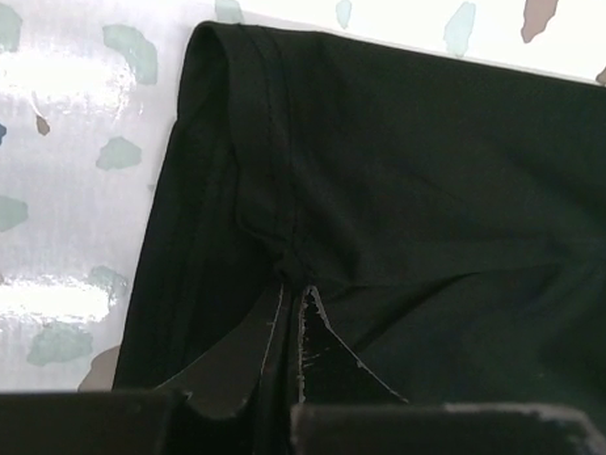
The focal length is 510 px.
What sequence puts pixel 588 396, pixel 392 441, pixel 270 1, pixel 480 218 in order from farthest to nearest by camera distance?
1. pixel 588 396
2. pixel 480 218
3. pixel 270 1
4. pixel 392 441

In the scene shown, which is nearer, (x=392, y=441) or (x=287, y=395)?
(x=392, y=441)

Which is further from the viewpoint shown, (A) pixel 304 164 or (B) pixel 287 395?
(A) pixel 304 164

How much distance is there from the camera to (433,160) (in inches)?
6.19

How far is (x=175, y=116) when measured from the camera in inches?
5.62

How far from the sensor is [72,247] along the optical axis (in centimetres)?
14.5

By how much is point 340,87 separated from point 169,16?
0.051 meters

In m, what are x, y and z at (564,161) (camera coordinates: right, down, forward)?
(0.087, -0.022, 0.166)

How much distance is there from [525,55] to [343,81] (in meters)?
0.063

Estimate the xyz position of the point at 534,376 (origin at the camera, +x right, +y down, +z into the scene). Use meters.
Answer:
(0.081, 0.052, 0.177)

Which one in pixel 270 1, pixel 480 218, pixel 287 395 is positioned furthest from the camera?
pixel 480 218

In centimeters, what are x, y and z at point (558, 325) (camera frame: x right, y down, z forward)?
(8.9, 3.4, 17.6)

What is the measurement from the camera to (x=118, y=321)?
0.499 ft

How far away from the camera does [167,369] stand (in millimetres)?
153

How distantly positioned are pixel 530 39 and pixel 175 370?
0.151 m

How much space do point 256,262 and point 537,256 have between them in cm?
9.4

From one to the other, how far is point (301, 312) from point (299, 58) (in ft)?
0.241

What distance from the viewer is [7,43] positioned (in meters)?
0.131

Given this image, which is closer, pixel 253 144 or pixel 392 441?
pixel 392 441

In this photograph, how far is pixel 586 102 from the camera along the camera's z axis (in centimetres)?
16.6

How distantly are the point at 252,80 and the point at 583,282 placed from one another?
132 millimetres

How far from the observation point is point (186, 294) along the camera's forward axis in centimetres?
15.0

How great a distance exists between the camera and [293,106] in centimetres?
14.7
